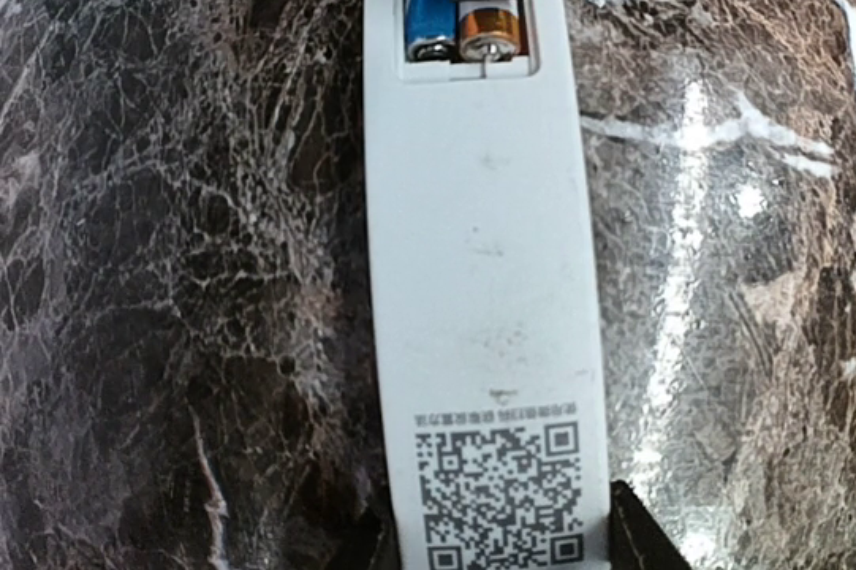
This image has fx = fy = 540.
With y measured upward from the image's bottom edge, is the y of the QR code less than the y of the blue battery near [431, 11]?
yes
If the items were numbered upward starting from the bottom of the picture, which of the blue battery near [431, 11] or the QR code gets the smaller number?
the QR code
